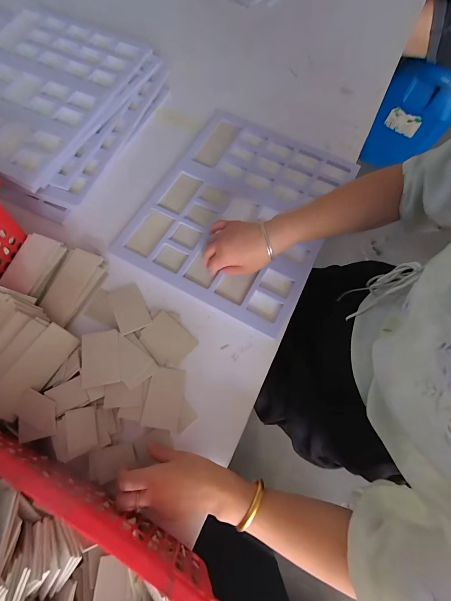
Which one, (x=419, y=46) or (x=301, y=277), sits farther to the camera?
(x=419, y=46)

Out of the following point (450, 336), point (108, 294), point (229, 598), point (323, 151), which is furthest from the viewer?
point (229, 598)

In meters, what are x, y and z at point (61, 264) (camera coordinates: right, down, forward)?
(-0.300, -0.066, 0.501)

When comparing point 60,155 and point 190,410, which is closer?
point 190,410

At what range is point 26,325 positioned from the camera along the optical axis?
1.323 feet

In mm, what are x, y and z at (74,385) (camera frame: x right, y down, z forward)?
(-224, 125, 407)

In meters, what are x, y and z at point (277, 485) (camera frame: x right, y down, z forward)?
(0.193, 0.688, 1.019)

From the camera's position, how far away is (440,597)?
0.217 meters

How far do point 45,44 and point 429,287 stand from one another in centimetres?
88.7

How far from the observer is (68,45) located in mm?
614

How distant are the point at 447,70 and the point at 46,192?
4.814 feet

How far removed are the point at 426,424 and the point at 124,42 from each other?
869 mm

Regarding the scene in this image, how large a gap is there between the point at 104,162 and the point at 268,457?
1137 mm

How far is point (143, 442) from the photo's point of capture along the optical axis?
416mm

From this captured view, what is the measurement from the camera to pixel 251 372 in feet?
1.496

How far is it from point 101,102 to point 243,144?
0.310 metres

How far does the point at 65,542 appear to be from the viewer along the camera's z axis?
26.5 centimetres

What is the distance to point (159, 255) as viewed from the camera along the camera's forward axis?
516mm

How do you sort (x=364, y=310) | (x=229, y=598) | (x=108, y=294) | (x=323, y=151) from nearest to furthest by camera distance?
(x=364, y=310) → (x=108, y=294) → (x=323, y=151) → (x=229, y=598)

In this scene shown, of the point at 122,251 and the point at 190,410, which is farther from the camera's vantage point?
the point at 122,251

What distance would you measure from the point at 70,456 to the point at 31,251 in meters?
0.341

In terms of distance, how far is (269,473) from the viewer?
3.459 feet

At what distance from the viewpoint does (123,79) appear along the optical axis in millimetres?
589
